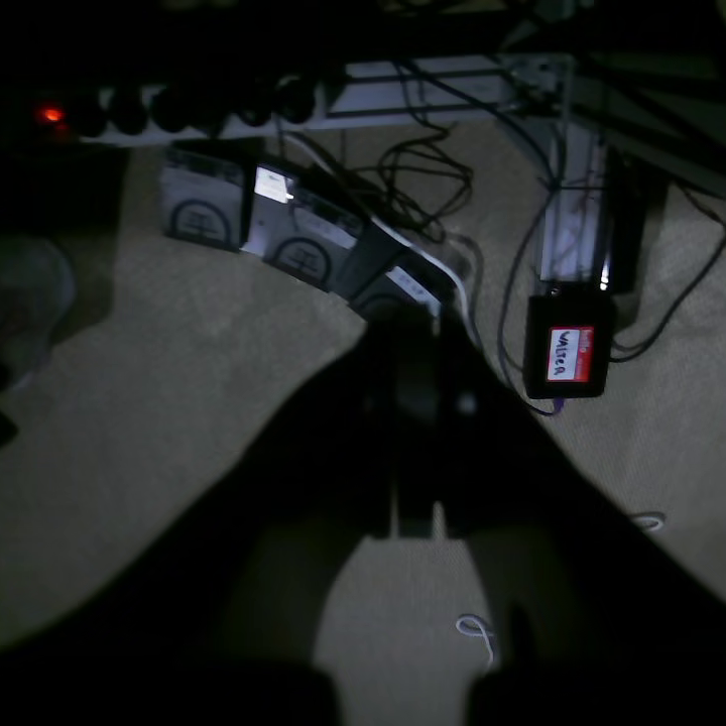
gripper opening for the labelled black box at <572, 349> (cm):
9.5
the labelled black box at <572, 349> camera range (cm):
62.4
